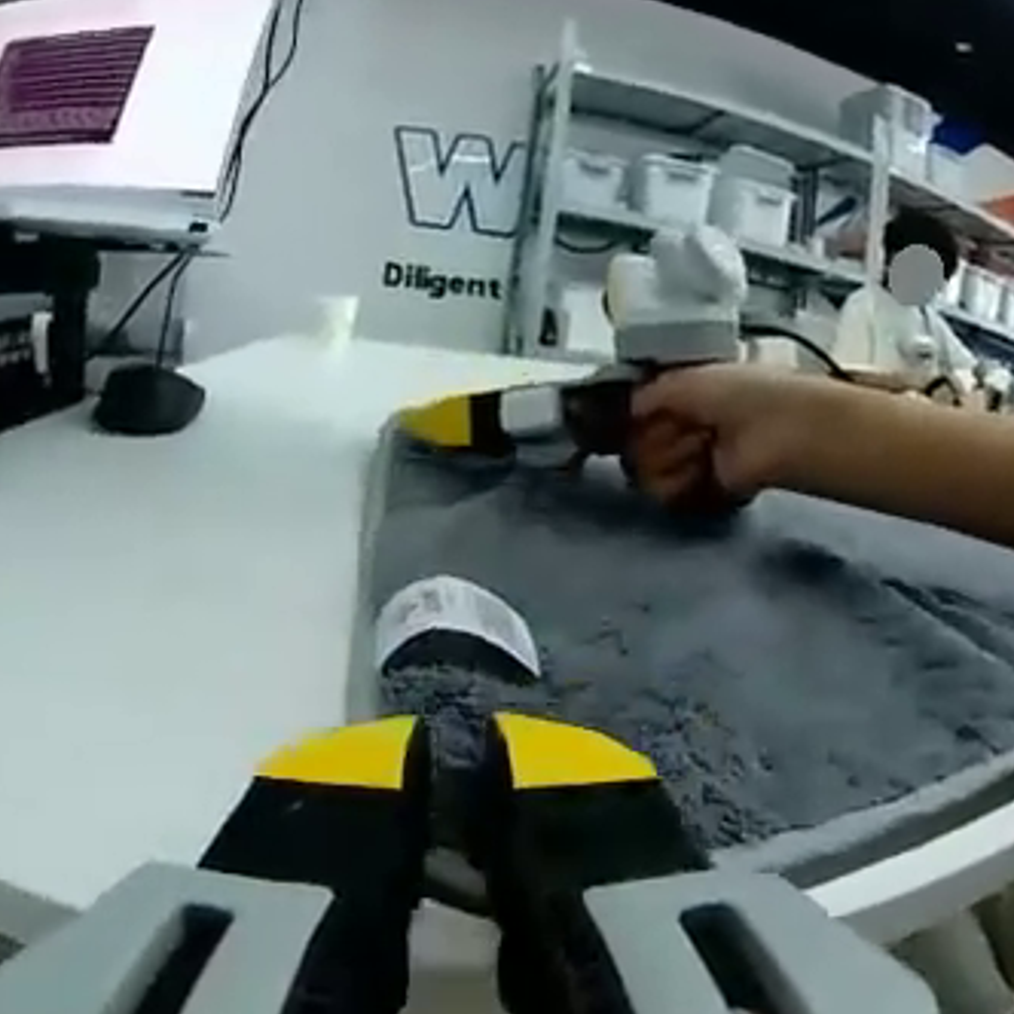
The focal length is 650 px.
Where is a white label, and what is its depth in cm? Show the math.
Position in the image: (441, 603)
Edge pixels: (377, 621), (526, 627)
Apparent span = sqrt((526 - 377)^2 + (627 - 621)^2) = 149 px
Real span ≈ 4.0 cm
Depth = focal length * real span / apparent span = 650 * 4.0 / 149 = 17.4 cm
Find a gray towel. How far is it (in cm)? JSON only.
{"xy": [826, 670], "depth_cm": 16.3}
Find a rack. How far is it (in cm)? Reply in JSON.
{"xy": [887, 187], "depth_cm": 229.0}
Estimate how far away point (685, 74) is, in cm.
273.8
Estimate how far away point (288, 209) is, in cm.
266.0
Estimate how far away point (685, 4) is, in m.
2.648
